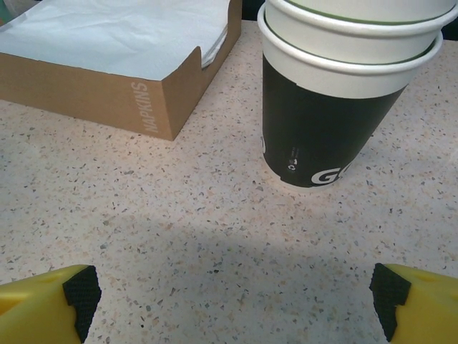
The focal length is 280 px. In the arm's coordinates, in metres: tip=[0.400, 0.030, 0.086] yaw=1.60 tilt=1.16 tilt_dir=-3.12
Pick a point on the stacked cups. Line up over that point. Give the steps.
Stacked cups: at (336, 107)
Going straight down, the gripper lands at: (229, 328)
Offset right in the picture: about 0.050 m
Offset up in the picture: about 0.080 m
Picture right, in the arm's axes = (cos(yaw), sin(yaw)) = (cos(1.60), sin(1.60)) = (-0.029, 1.000)
Picture up, in the arm's axes = (-sin(yaw), cos(yaw)) = (-1.000, -0.029)
Move = offset right * picture right + offset up * picture up = 0.050 * (-0.029, 1.000) + 0.080 * (-1.000, -0.029) = (-0.081, 0.048) m
New position = tip + move = (0.400, 0.030) + (-0.081, 0.048) = (0.319, 0.078) m
Length of the move = sqrt((-0.081)^2 + 0.048^2) = 0.094 m
Lined up already (within 0.02 m)? 0.094 >= 0.02, so no
